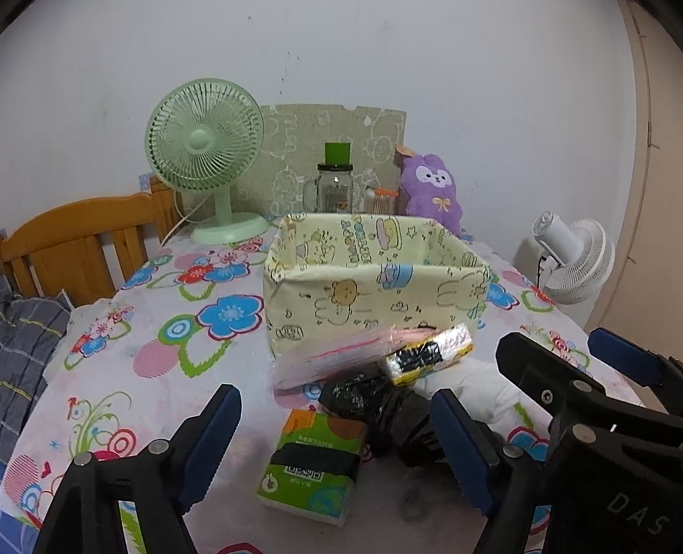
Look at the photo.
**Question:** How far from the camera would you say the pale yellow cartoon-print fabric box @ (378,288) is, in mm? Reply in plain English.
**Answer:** 226mm or so.

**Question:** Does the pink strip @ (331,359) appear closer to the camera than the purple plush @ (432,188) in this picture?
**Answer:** yes

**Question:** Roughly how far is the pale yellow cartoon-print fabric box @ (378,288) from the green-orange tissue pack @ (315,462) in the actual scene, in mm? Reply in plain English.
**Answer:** Estimated: 136mm.

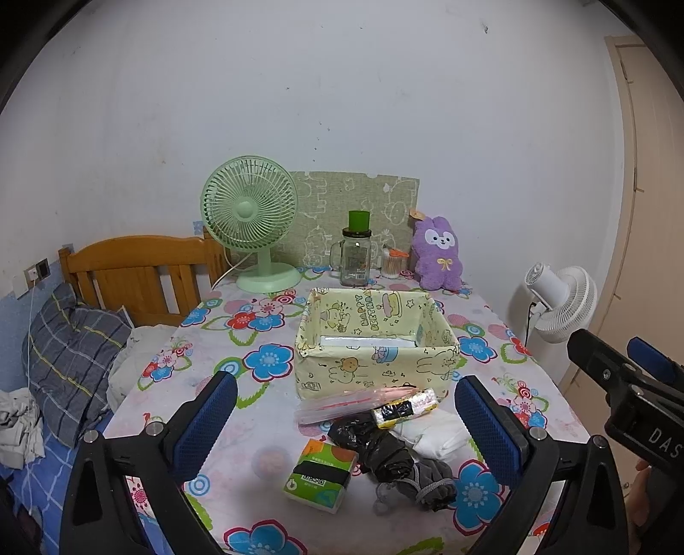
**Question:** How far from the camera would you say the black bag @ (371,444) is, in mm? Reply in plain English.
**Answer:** 240mm or so.

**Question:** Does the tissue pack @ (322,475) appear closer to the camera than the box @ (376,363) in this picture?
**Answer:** yes

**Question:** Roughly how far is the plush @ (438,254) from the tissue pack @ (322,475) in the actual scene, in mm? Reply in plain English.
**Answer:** Estimated: 594mm.

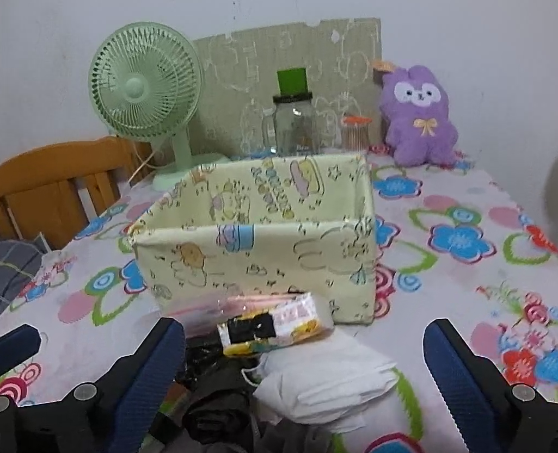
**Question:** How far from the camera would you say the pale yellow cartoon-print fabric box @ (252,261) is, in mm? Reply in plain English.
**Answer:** 245mm or so.

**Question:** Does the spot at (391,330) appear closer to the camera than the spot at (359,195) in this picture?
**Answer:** yes

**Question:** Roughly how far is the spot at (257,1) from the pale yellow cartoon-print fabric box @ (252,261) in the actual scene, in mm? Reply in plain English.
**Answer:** Estimated: 605mm.

